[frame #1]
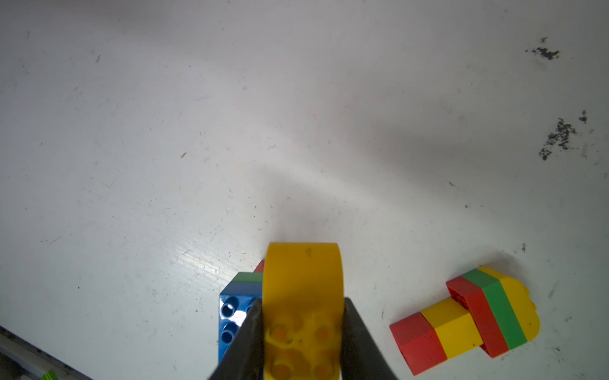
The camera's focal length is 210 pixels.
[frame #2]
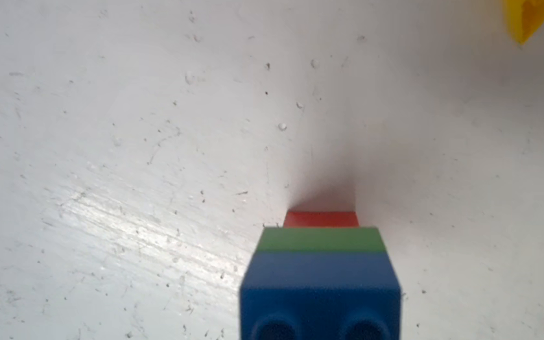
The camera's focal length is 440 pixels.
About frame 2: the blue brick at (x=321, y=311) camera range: 8 cm
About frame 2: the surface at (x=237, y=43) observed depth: 19 cm
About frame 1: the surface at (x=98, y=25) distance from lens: 27 cm
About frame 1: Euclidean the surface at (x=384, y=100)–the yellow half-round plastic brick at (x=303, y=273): 23 cm
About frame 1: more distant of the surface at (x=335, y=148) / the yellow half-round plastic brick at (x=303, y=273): The surface at (x=335, y=148)
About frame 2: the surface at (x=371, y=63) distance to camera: 18 cm
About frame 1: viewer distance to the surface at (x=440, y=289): 25 cm
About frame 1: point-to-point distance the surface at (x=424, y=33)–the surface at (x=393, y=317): 31 cm
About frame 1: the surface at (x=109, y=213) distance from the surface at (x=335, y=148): 29 cm
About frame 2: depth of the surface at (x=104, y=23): 19 cm
